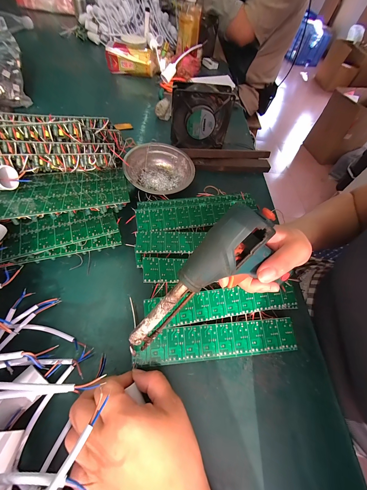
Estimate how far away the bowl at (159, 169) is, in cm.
37.8
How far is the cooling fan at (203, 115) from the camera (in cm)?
42.9
